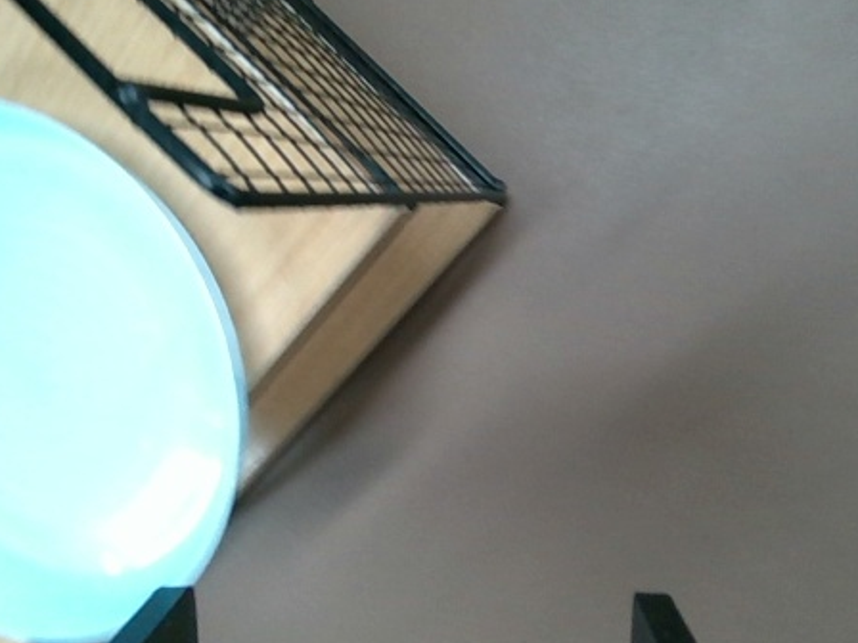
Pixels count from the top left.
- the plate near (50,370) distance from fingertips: 17.5 centimeters
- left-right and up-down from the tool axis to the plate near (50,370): 13.7 centimeters to the left and 3.7 centimeters up
